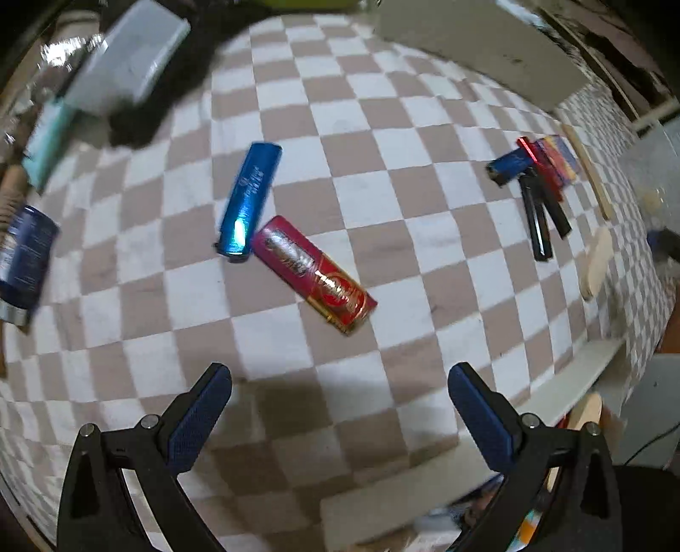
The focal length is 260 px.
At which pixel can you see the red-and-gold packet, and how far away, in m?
(313, 273), 0.142 m

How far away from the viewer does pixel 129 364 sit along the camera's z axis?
12.3cm

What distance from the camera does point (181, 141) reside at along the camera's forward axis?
0.15 m

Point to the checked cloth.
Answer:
(408, 178)

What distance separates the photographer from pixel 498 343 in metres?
0.16

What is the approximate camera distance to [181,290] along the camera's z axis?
139 millimetres

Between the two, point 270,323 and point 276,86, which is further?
point 276,86

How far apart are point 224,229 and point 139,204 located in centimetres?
7.9

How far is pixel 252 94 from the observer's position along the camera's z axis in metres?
0.16

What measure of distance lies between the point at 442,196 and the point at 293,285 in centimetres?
12.3

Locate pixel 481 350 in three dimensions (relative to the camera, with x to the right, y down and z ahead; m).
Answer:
(0.102, 0.042, 0.161)

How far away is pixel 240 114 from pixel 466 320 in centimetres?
22.7

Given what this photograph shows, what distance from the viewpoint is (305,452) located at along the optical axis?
0.14 m

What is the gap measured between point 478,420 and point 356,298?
0.09 m

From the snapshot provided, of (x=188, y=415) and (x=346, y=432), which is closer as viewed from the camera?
(x=188, y=415)

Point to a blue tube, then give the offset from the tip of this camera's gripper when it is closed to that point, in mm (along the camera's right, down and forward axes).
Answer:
[251, 202], offset (-52, -88, 14)

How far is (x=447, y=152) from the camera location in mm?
176

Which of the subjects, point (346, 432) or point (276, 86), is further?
point (276, 86)

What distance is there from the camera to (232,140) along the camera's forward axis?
0.16 meters

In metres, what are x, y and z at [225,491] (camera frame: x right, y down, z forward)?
(-0.073, 0.130, 0.120)
